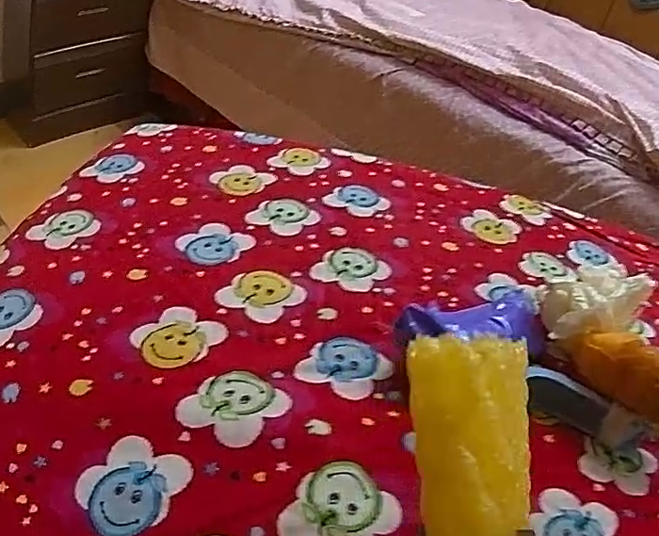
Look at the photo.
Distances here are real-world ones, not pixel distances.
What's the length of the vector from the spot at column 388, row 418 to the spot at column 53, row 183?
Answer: 1.468 m
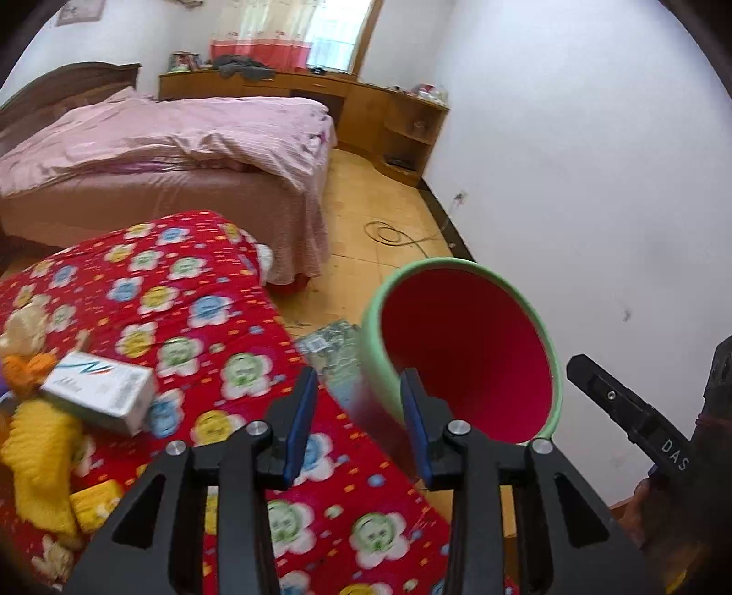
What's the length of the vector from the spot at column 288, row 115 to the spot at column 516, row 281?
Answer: 1.318 m
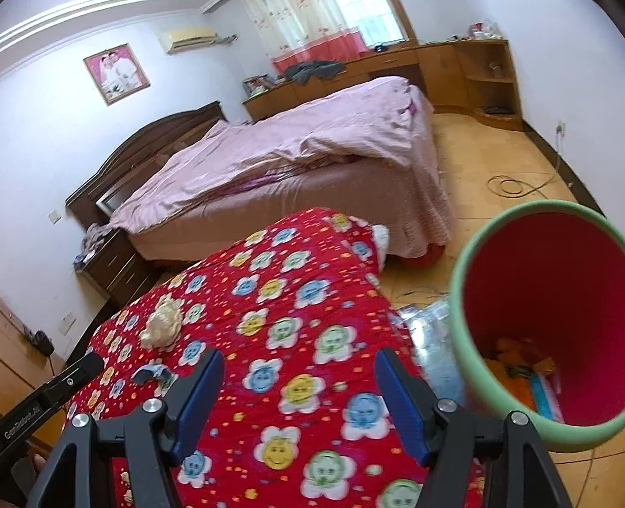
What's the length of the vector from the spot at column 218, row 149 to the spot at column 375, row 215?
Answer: 1.724 m
